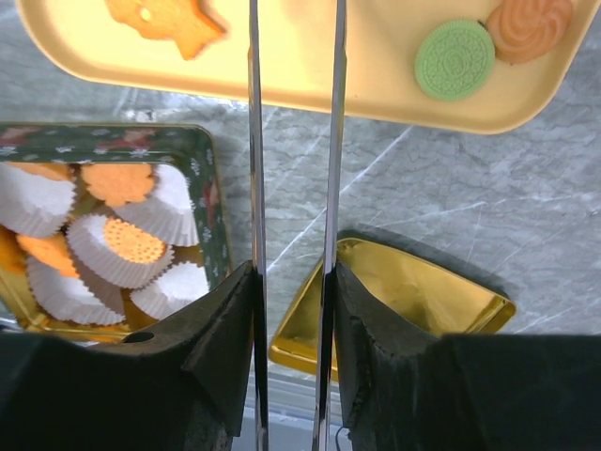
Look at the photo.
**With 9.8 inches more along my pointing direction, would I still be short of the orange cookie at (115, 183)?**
No

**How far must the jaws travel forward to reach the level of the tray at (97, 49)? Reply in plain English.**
The approach depth from the fingertips to the tray at (97, 49) is about 14.2 centimetres.

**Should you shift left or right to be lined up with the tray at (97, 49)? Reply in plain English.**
Aligning the TCP with the tray at (97, 49) requires a shift to the left.

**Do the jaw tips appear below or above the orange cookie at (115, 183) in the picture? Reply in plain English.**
In the picture, the jaw tips are below the orange cookie at (115, 183).

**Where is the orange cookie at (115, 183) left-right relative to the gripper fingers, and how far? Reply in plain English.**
The left/right gap between the gripper fingers and the orange cookie at (115, 183) measures 12.7 centimetres to the left.

